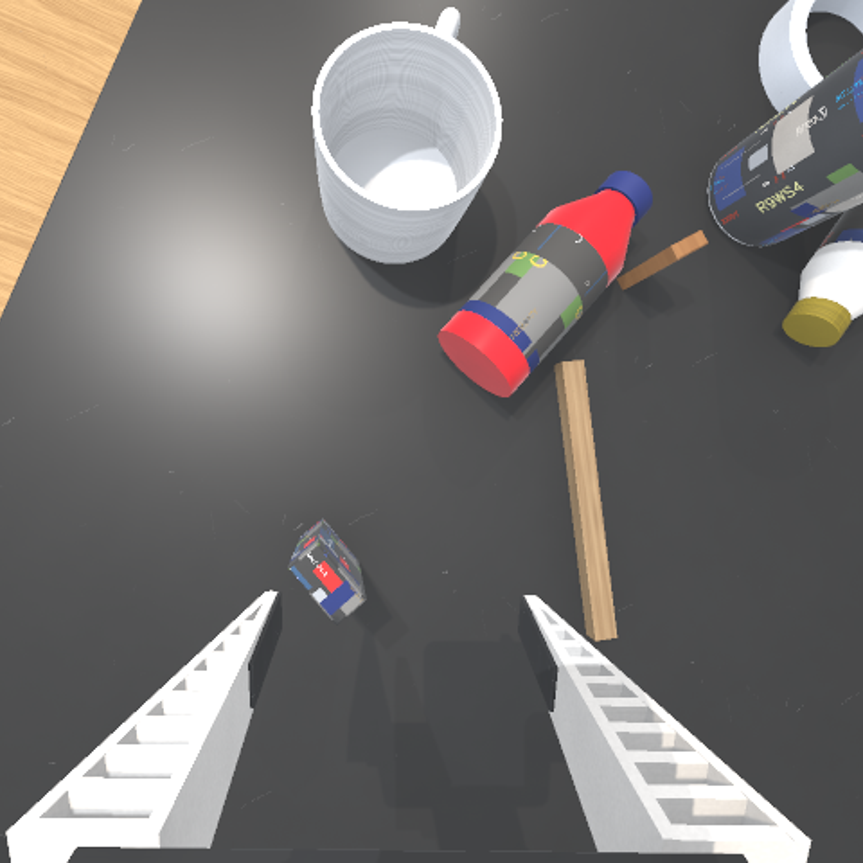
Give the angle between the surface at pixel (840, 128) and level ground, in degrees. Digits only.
90
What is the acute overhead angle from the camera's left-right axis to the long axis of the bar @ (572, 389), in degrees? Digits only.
83
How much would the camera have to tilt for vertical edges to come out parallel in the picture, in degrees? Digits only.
80
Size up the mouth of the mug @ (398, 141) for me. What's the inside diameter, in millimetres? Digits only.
82
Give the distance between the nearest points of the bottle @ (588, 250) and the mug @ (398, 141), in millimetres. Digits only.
33
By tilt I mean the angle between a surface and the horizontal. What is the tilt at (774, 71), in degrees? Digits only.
90
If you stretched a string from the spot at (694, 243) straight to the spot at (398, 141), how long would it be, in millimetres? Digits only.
176
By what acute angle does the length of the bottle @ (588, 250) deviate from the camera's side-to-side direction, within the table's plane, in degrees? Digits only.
48
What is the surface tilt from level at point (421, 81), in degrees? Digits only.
89
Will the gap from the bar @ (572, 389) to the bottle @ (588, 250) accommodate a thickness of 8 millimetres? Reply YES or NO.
YES
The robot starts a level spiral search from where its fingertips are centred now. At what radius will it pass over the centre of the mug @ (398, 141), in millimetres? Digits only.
200
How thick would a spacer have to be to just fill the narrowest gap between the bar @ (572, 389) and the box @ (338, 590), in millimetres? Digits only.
131
